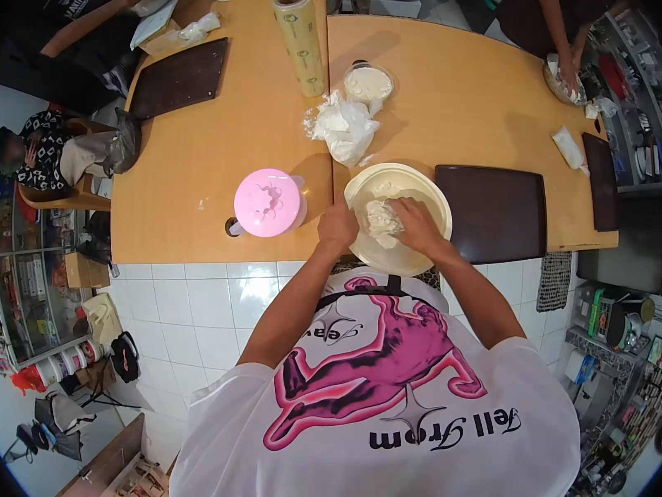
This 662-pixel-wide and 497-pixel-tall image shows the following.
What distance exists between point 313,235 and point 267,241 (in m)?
0.11

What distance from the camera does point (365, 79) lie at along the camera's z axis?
0.52 m

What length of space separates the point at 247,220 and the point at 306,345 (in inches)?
9.63

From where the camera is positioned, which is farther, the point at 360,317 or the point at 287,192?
the point at 287,192

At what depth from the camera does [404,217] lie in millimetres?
461

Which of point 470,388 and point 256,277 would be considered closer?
point 470,388

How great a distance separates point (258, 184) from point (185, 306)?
131.1cm

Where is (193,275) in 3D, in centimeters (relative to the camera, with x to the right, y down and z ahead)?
(-81.2, 15.9, 134.4)

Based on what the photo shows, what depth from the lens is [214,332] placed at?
1.36 m

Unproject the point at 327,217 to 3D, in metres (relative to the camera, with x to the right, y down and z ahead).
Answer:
(-0.007, -0.058, 0.474)

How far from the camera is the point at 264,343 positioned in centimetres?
34.0

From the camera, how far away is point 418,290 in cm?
44.5

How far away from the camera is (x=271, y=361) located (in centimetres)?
31.6

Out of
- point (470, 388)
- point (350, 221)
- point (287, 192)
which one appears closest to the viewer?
point (470, 388)

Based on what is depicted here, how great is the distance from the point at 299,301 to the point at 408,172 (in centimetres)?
32.5

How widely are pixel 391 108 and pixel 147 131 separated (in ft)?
2.33

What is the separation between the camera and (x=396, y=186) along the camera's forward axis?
55.2 centimetres

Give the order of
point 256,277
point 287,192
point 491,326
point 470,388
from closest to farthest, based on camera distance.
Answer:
point 470,388 < point 491,326 < point 287,192 < point 256,277

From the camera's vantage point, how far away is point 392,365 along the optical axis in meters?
0.25

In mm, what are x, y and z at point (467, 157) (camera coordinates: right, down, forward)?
(344, -231, 547)

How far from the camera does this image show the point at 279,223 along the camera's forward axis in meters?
0.43

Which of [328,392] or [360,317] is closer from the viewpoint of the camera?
[328,392]

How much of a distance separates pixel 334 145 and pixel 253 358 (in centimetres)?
41.2
